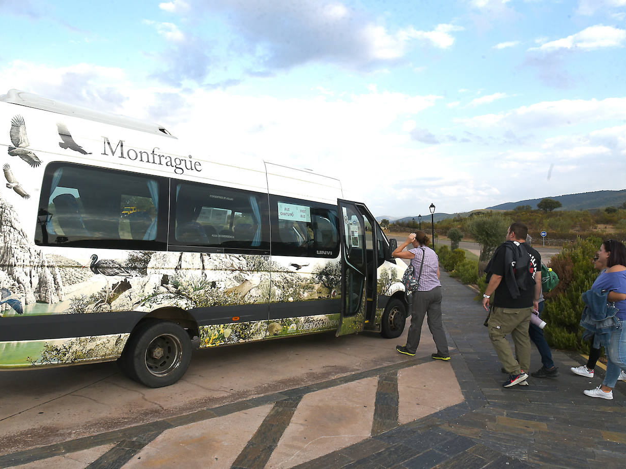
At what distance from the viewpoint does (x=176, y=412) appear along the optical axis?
4.68 metres

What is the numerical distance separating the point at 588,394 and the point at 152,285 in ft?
16.0

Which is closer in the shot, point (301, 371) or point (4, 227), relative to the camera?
point (4, 227)

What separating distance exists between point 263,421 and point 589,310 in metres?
3.81

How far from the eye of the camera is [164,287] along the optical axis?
5204 mm

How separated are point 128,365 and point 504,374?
461 centimetres

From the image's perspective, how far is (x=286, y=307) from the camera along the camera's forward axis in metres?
6.64

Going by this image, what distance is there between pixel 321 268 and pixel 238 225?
1.66 meters

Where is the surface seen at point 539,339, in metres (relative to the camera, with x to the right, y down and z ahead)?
(2.82, 1.32, 6.17)

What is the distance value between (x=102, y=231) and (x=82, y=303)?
720mm

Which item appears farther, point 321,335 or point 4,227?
point 321,335

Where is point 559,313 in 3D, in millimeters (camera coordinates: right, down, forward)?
(3960, 1270, 7980)

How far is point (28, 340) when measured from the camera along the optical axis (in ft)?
14.2

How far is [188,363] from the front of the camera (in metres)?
5.58

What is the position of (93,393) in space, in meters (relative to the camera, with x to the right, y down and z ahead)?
(-2.35, 1.71, 5.19)

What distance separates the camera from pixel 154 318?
5353 mm

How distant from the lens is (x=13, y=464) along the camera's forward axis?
3501mm

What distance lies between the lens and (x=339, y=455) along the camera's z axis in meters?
3.85

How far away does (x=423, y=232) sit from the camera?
25.2 ft

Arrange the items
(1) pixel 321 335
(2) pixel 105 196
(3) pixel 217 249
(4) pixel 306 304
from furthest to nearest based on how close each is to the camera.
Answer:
(1) pixel 321 335
(4) pixel 306 304
(3) pixel 217 249
(2) pixel 105 196

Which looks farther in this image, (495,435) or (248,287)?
(248,287)

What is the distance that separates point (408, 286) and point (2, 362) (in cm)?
516

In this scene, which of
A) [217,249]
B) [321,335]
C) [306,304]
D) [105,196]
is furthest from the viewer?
[321,335]
